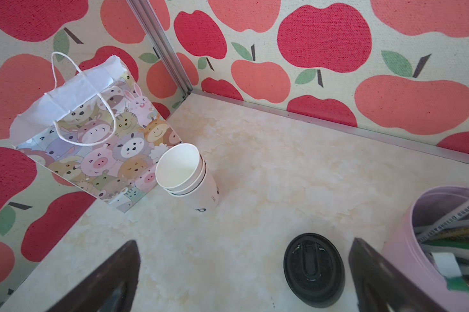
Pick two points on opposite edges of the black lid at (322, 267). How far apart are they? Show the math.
Actual span ≈ 8.8 cm
Opposite edges: (286, 280), (342, 261)
Span in the image = √((342 − 286)² + (280 − 261)²) = 59 px
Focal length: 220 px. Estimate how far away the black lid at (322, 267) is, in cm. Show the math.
Depth = focal length × actual span / span in the image = 220 × 8.8 / 59 = 32.8 cm
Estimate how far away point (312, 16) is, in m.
0.410
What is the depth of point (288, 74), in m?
0.533
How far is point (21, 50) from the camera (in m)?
0.453
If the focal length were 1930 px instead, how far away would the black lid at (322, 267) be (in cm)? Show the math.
Depth = focal length × actual span / span in the image = 1930 × 8.8 / 59 = 287.9 cm
